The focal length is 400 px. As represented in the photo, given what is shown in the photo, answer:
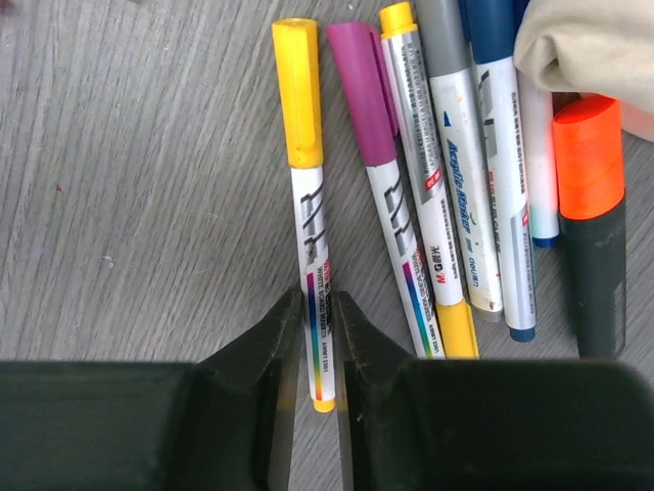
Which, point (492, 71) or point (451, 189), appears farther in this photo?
point (451, 189)

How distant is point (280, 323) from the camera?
0.343ft

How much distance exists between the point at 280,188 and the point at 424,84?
0.181 ft

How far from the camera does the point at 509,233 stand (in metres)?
0.130

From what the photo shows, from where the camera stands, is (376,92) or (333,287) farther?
(333,287)

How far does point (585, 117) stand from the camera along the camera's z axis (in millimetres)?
117

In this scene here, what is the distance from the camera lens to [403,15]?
111 millimetres

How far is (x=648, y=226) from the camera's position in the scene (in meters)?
0.156

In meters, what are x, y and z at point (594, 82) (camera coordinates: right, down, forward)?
(0.063, -0.039, 0.092)

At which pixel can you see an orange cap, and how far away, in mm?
(590, 158), 121 mm

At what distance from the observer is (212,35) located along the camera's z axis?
0.115m

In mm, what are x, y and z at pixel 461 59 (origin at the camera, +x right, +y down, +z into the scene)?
(40, -55, 115)

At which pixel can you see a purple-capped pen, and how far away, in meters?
(363, 92), 0.117 meters

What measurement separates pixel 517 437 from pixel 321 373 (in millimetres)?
131

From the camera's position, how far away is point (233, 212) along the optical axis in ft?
0.448

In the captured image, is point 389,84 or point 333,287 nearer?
point 389,84

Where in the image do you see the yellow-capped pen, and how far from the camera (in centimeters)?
(312, 240), 13.2 centimeters

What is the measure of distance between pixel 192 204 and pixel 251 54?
51 millimetres

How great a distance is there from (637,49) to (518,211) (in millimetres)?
51

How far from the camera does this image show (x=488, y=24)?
10.4 centimetres
